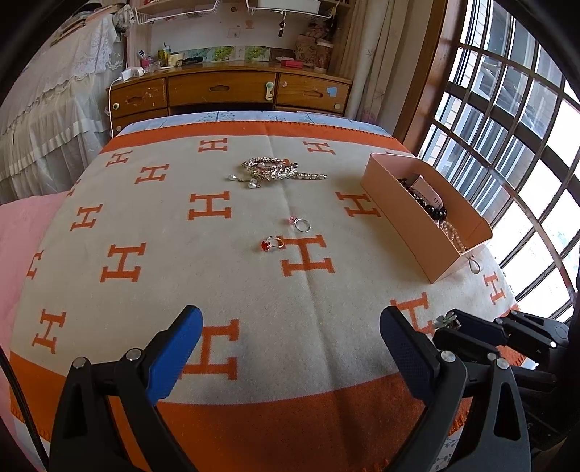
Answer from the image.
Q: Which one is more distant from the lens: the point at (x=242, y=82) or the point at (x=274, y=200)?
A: point at (x=242, y=82)
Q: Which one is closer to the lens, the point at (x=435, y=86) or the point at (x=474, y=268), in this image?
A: point at (x=474, y=268)
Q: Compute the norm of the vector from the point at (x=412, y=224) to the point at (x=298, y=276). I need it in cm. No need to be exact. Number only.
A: 14
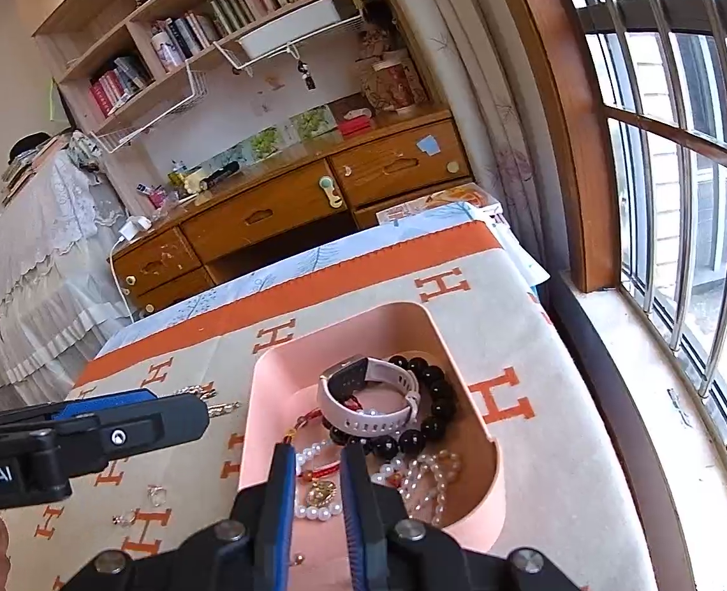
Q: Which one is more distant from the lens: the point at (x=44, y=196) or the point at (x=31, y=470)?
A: point at (x=44, y=196)
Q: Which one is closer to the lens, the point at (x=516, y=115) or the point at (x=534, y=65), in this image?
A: point at (x=534, y=65)
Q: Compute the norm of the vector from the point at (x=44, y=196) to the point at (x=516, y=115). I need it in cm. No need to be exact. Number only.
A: 163
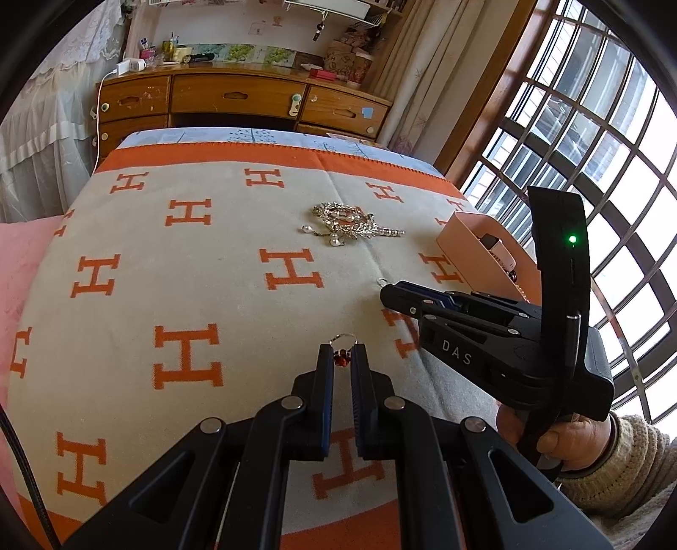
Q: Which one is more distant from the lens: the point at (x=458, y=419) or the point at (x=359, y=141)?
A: point at (x=359, y=141)
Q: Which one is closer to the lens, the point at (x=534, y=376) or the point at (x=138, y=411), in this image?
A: point at (x=534, y=376)
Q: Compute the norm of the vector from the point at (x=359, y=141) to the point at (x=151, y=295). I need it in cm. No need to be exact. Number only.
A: 87
